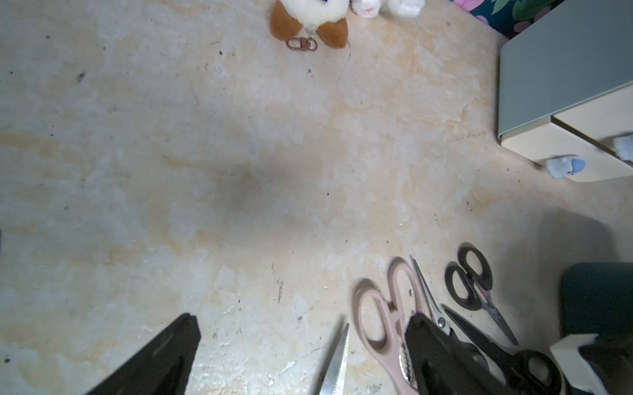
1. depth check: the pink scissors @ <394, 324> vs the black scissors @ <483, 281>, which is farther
the black scissors
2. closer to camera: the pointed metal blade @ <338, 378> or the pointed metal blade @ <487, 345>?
I'd say the pointed metal blade @ <338, 378>.
